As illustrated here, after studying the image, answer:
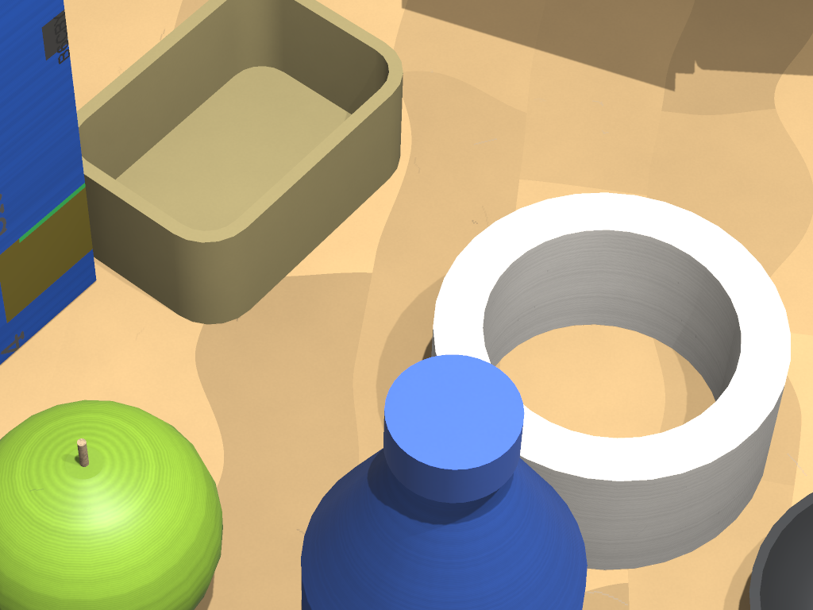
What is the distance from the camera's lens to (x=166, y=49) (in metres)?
0.833

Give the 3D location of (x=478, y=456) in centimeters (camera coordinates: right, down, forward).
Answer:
(1.5, 3.2, 54.8)

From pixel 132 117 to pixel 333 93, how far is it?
72mm

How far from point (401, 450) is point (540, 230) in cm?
24.3

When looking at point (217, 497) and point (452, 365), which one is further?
point (217, 497)

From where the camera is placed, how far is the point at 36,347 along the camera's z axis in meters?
0.812

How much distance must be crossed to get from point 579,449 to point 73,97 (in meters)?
0.179

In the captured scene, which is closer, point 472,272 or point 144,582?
point 144,582

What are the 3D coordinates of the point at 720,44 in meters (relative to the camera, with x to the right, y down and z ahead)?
(0.109, -0.090, 0.897)

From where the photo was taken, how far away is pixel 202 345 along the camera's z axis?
81.4 centimetres

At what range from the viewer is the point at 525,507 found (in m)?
0.577

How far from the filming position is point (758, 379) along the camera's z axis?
2.467ft

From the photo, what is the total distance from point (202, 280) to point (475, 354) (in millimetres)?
98

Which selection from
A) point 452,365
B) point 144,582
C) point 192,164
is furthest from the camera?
point 192,164

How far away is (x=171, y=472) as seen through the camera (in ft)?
2.337

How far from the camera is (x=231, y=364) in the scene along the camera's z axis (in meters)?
0.810

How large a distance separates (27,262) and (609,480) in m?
0.192

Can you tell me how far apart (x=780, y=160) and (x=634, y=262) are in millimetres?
96

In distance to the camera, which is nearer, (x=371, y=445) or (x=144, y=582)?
(x=144, y=582)

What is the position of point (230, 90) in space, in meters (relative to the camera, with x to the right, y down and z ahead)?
(-0.059, -0.072, 0.874)

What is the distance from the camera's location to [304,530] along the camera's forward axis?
77.4 centimetres

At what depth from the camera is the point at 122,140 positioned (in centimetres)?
84.0

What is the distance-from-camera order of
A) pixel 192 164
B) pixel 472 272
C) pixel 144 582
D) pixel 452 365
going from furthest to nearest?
1. pixel 192 164
2. pixel 472 272
3. pixel 144 582
4. pixel 452 365
